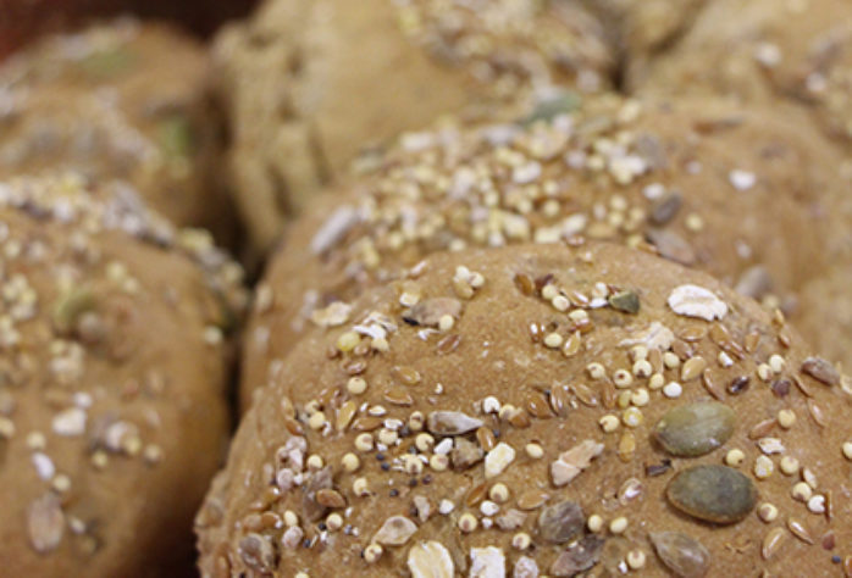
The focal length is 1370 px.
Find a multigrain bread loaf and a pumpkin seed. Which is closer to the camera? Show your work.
Multigrain bread loaf: at (558, 195), depth: about 22.6 cm
Pumpkin seed: at (713, 494), depth: about 17.4 cm
Compare the depths: 17.4 < 22.6
Closer: pumpkin seed
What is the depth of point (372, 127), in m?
0.282
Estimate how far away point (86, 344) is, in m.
0.233
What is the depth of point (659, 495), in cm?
17.7
